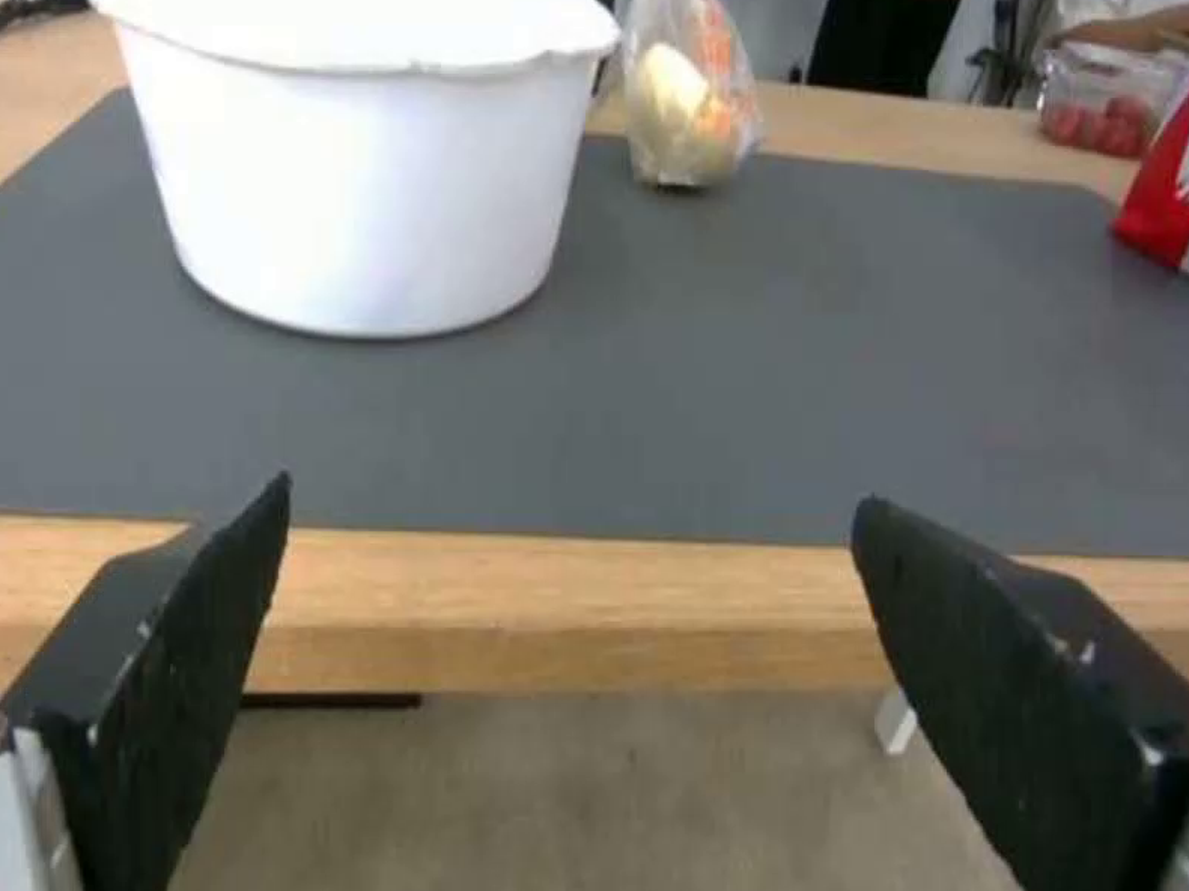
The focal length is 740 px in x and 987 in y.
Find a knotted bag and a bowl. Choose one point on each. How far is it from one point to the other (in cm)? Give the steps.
Knotted bag: pixel (687, 91), depth ≈ 45.5 cm
Bowl: pixel (364, 145), depth ≈ 26.1 cm
Offset in the image plane ≈ 19.1 cm
Depth offset = 45.5 - 26.1 = 19.4 cm
Distance = √(offset in the image plane² + depth offset²) = √(19.1² + 19.4²) = 27.2 cm
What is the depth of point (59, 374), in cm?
27.7
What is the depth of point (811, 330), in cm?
37.5
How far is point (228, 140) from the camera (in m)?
0.265
